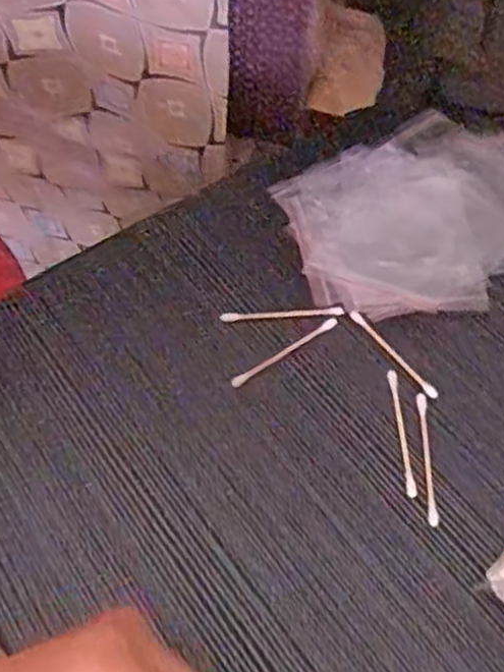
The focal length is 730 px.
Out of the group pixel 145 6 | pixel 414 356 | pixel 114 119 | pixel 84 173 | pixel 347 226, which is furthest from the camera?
pixel 84 173

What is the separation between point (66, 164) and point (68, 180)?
0.024 meters

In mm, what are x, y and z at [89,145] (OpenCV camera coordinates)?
(-150, -180, 689)

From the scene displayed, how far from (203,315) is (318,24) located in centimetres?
28.3

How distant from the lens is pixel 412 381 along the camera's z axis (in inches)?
15.44

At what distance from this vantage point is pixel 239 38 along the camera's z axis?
55.8cm

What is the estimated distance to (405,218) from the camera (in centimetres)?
46.0

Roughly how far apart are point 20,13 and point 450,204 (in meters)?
0.351

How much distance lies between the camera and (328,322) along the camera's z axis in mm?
418

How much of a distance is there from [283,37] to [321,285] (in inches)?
9.90

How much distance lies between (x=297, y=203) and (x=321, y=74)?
0.200 metres

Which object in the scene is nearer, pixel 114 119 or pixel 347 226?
pixel 347 226

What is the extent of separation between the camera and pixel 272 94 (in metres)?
0.615

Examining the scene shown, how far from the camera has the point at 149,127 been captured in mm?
653

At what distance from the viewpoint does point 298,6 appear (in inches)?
21.29

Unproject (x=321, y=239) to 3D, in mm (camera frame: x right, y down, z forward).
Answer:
(43, -59, 440)

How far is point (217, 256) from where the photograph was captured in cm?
43.7

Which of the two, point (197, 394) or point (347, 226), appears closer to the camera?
point (197, 394)

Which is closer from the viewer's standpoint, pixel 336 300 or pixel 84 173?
pixel 336 300

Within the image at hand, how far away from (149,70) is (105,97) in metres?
0.060

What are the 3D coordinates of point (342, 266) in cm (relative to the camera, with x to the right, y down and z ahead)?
(5.5, -4.2, 43.0)

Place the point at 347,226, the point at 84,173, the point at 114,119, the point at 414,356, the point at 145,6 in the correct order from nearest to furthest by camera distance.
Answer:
the point at 414,356, the point at 347,226, the point at 145,6, the point at 114,119, the point at 84,173

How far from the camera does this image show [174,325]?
421mm
